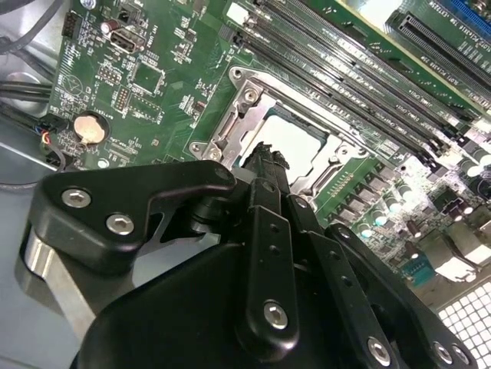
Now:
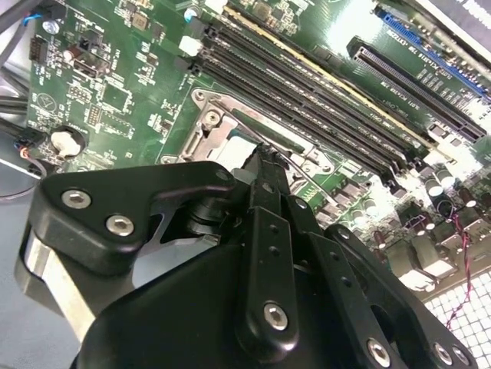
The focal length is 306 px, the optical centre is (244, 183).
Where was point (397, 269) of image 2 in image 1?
[433, 260]
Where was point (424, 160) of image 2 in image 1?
[465, 135]
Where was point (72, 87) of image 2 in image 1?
[102, 67]
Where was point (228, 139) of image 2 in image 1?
[264, 119]
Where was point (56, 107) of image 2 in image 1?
[82, 90]
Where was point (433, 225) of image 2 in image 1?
[471, 209]
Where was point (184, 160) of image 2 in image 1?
[215, 145]
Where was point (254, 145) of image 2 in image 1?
[291, 125]
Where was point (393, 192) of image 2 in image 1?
[432, 172]
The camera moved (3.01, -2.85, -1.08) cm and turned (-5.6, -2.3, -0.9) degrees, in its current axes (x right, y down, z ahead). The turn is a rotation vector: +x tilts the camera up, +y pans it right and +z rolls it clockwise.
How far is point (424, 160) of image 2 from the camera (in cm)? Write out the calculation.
In image 1: (465, 135)
Lens distortion: small
Without the rotation = (465, 135) rotated by (5.6, 2.3, 0.9) degrees = (490, 106)
Parallax in x = 490 - 424 = 66 px
Pixels from centre = 490 - 244 = 246 px
Depth = (focal length × move right - pixels from centre × move ahead) / parallax = (306 × 3.01 - 246 × (-1.08)) / 66 = (921.06 - (-265.68)) / 66 = 1186.74 / 66 = 18.0 cm
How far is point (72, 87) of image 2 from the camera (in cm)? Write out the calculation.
In image 1: (102, 67)
Lens distortion: small
Without the rotation = (102, 67) rotated by (5.6, 2.3, 0.9) degrees = (113, 32)
Parallax in y = 32 - 87 = -55 px
Pixels from centre = 32 - 183 = -151 px
Depth = (focal length × move down - pixels from centre × move ahead) / parallax = (306 × (-2.85) - (-151) × (-1.08)) / (-55) = (-872.1 - 163.08) / (-55) = -1035.18 / (-55) = 18.8 cm
